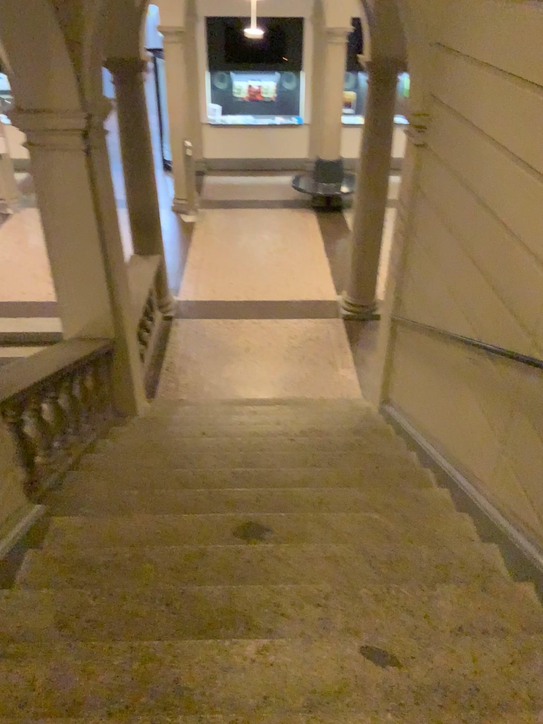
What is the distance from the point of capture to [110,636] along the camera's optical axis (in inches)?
85.7

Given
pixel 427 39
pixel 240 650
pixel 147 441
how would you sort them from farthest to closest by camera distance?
pixel 147 441
pixel 427 39
pixel 240 650

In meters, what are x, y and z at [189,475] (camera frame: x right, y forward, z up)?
(-0.52, 3.88, -0.78)

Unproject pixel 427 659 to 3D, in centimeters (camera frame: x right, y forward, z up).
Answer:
(54, 206, -104)

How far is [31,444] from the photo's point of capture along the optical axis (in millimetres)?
3326

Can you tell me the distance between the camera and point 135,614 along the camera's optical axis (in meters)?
2.31

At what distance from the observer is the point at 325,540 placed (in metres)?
2.92

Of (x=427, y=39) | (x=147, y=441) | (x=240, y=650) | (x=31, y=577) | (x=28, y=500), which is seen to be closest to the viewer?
(x=240, y=650)

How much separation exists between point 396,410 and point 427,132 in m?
2.13

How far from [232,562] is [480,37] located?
2850mm

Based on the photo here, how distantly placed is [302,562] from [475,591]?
0.73 m

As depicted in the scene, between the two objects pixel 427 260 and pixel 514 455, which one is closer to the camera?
pixel 514 455

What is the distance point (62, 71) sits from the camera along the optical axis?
12.4 ft

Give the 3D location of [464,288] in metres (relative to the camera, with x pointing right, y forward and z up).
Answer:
(1.07, 3.32, 0.36)

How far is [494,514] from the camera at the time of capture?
2834mm

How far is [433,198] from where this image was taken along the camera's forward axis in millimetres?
3883

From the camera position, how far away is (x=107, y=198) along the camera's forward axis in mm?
4527

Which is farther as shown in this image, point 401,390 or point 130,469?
point 401,390

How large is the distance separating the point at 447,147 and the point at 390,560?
7.82 feet

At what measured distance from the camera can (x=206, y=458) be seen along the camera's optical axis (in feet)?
13.8

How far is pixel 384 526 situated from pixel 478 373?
922mm

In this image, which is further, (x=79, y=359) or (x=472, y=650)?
(x=79, y=359)

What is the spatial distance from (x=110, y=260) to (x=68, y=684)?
3312 millimetres
